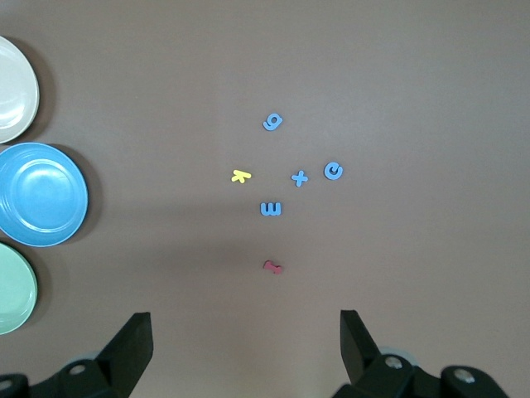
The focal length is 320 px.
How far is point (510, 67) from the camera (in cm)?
55.1
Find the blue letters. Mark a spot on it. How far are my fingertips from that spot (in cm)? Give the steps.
Where the fingertips would meet: at (245, 317), depth ≈ 16.4 cm
Blue letters: at (272, 209), depth ≈ 60.0 cm
Forward = object depth - fingertip depth = 60.0 - 16.4 = 43.6 cm
Right of the fingertips ≈ 2.0 cm
Down from the fingertips ≈ -4.3 cm
Distance = √(forward² + right² + down²) = √(43.6² + 2.0² + (-4.3)²) = 43.9 cm
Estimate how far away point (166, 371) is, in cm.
66.3
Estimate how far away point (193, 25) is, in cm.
56.8
